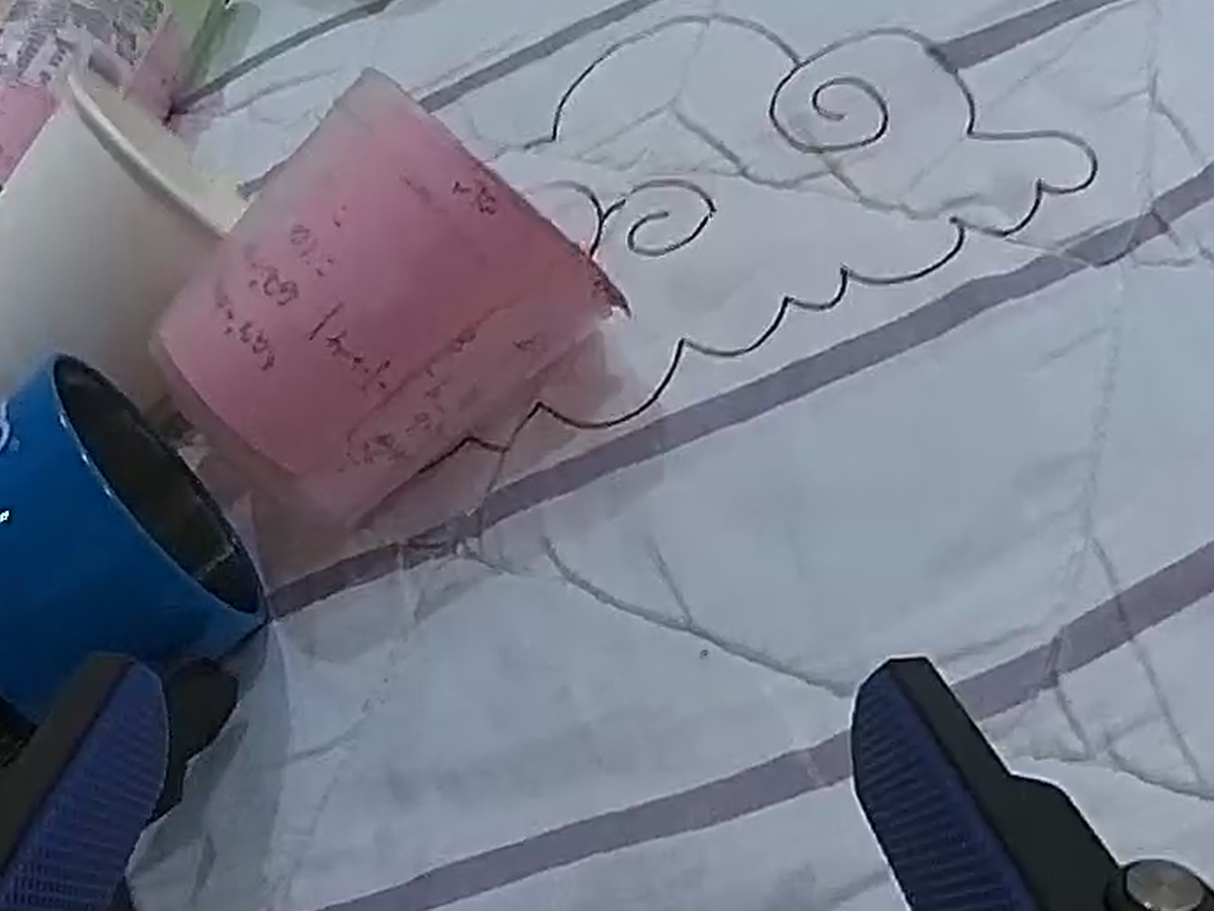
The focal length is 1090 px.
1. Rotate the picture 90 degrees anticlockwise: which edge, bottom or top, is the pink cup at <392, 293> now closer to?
Bottom.
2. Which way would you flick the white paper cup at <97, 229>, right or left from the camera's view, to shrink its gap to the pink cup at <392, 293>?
Right.
